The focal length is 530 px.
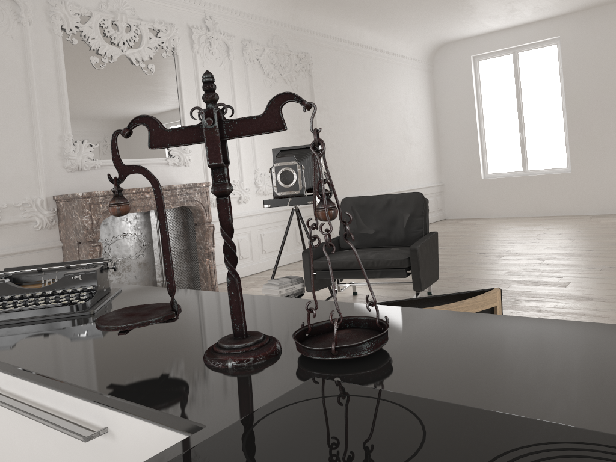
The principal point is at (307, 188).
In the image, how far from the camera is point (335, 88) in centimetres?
875

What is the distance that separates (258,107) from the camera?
7235 mm

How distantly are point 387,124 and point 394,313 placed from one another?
9.17 m

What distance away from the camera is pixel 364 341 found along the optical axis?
0.80 meters

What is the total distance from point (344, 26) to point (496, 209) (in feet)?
16.8

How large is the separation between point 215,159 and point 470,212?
11.2m

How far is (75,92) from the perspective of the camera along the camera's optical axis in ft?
17.0

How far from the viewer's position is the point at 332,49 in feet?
28.7

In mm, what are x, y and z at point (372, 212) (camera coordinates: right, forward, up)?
(602, 4954, -225)

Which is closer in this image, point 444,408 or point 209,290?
point 444,408

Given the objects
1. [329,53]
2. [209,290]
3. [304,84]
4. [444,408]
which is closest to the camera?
[444,408]

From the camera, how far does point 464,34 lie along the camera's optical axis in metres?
10.9

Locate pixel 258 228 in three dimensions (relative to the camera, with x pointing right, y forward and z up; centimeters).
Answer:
(-65, 708, -53)

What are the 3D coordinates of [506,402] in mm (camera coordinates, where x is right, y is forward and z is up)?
(235, 628, -253)

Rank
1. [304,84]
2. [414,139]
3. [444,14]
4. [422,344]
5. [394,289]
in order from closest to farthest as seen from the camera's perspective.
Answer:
[422,344] → [394,289] → [304,84] → [444,14] → [414,139]

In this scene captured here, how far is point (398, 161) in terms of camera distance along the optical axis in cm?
1029

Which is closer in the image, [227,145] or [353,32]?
[227,145]

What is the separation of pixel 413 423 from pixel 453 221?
1096 centimetres

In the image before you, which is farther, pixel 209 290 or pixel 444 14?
pixel 444 14

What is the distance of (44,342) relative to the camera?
3.60ft

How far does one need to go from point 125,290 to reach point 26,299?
0.90ft

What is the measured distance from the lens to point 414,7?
8741 mm

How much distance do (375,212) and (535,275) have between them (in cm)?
181
